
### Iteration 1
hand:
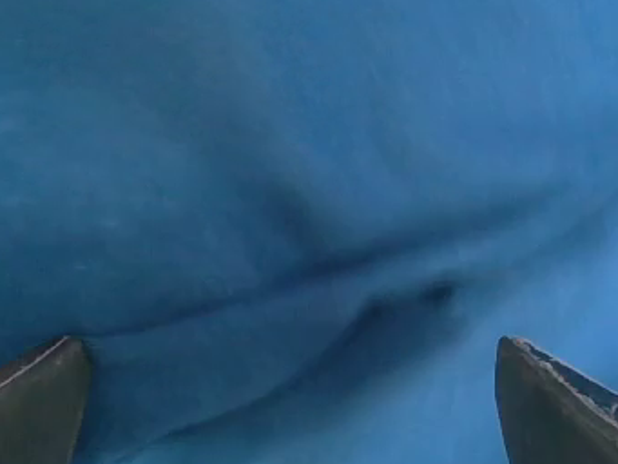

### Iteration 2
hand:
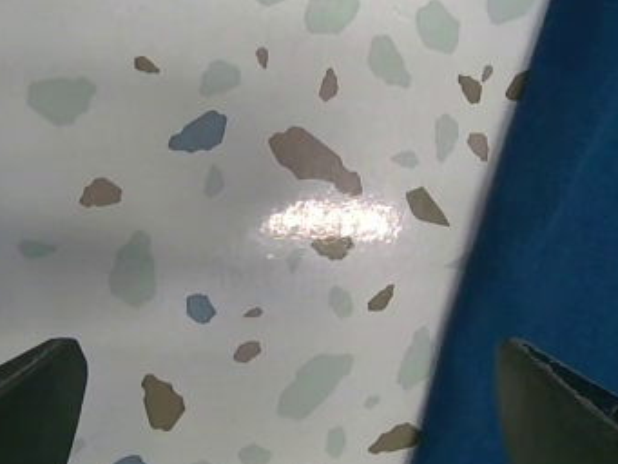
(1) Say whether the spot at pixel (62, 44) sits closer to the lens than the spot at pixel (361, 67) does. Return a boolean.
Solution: True
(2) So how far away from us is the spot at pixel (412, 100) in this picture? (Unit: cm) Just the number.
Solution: 19.9
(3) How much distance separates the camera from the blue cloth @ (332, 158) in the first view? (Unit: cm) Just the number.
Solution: 14.6
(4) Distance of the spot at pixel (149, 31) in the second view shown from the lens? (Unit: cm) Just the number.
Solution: 17.1
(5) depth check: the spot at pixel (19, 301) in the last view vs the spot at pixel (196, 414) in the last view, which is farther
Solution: spot at pixel (196, 414) in the last view
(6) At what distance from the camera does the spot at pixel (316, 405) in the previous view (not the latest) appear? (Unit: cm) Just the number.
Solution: 16.7
